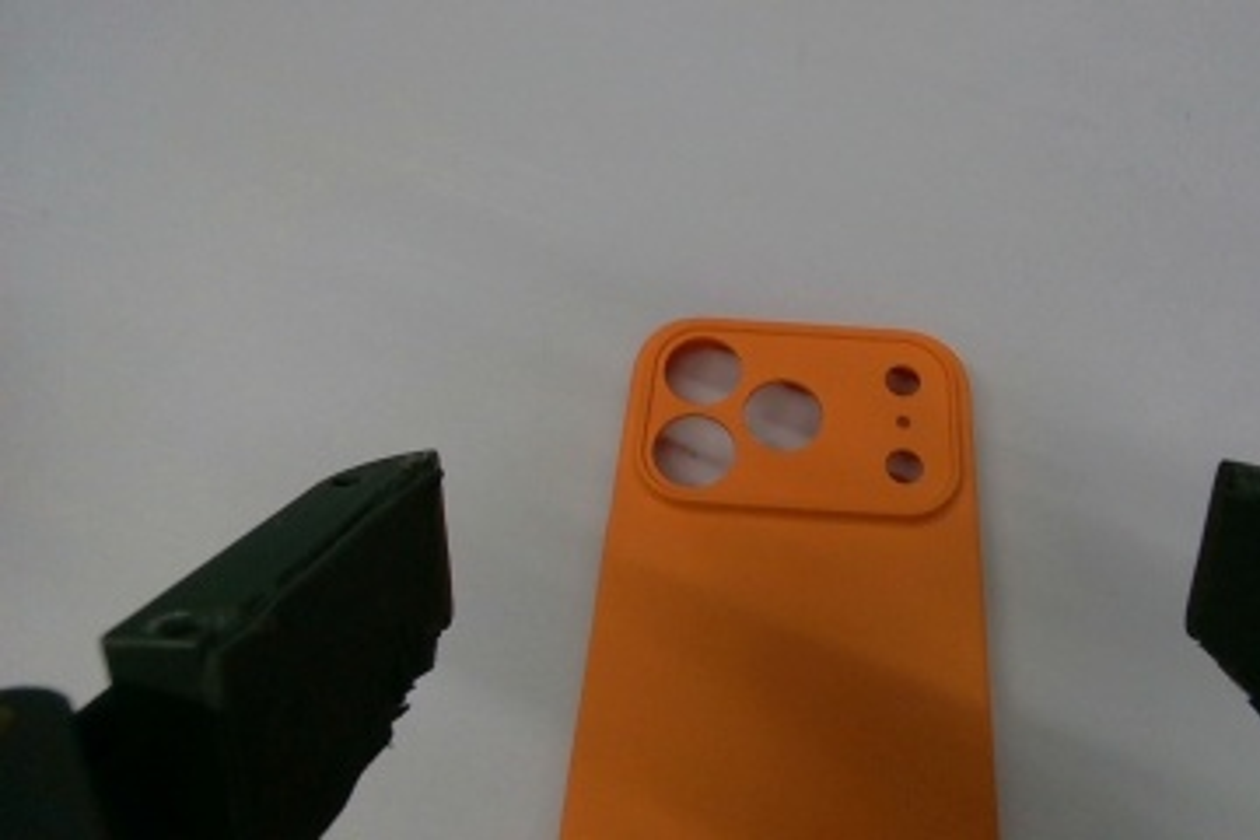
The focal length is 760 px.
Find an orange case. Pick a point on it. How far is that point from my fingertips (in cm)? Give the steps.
Where the fingertips would meet: pixel (801, 464), depth: about 11.2 cm
Orange case: pixel (796, 614), depth: about 15.3 cm
Forward = object depth - fingertip depth = 15.3 - 11.2 = 4.1 cm
Right of the fingertips: about 0.2 cm
Down from the fingertips: about 3.2 cm
Total distance = sqrt(forward^2 + right^2 + down^2) = sqrt(4.1^2 + 0.2^2 + 3.2^2) = 5.2 cm
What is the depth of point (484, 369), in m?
0.184
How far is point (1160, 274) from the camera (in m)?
0.191
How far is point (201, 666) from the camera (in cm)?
5.3
